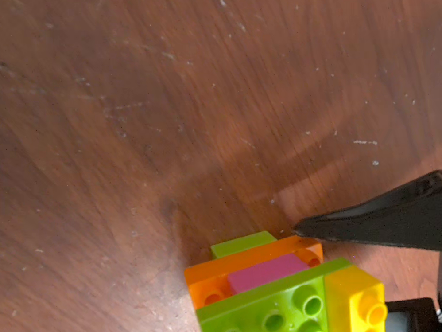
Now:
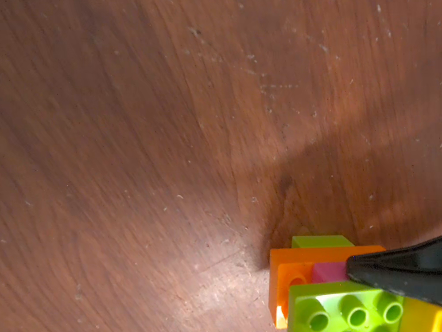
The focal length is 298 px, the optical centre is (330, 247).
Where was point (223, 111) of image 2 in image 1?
[64, 146]
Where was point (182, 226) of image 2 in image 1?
[53, 282]
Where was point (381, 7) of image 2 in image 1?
[224, 0]
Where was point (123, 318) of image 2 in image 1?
out of view
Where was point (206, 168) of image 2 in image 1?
[63, 212]
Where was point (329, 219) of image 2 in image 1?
[231, 234]
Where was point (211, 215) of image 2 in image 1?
[85, 262]
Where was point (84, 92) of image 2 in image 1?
out of view
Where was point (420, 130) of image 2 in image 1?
[308, 122]
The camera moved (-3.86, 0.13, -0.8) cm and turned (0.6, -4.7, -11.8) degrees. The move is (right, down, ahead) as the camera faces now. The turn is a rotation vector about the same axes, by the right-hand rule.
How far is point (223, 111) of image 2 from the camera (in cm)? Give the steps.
Same point in image 1: (64, 146)
Lens distortion: small, but non-square pixels can throw off triangulation
Estimated depth ≈ 13.8 cm
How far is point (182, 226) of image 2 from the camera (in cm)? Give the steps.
Same point in image 1: (53, 282)
Lens distortion: small
Without the rotation = (53, 282) rotated by (-0.6, 4.7, 11.8) degrees = (94, 232)
Parallax in x = 94 - 182 = -88 px
Pixels from centre = 94 - 330 = -236 px
Depth = (focal length * move right - pixels from centre * move ahead) / parallax = (298 * (-3.86) - (-236) * (-0.8)) / (-88) = (-1150.28 - 188.8) / (-88) = -1339.08 / (-88) = 15.2 cm
